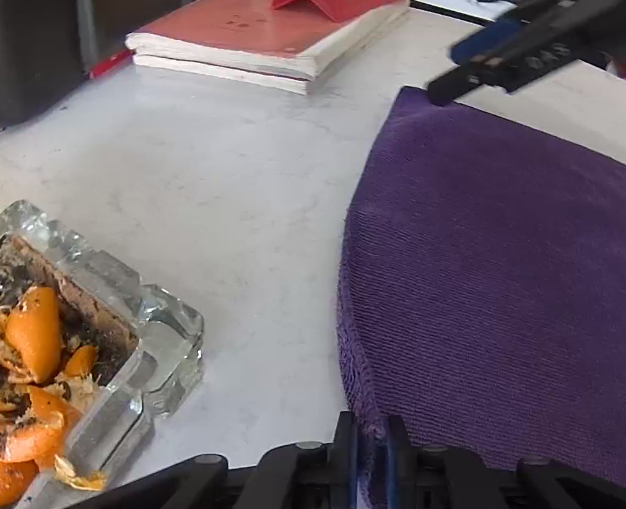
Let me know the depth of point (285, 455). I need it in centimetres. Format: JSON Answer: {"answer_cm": 9}
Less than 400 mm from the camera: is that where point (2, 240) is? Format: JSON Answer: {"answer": true}
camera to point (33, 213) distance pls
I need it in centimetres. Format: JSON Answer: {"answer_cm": 19}
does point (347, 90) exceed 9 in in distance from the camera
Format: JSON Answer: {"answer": true}
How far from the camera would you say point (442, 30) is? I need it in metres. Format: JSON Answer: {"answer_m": 0.47}
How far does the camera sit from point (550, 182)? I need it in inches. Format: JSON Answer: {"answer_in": 11}
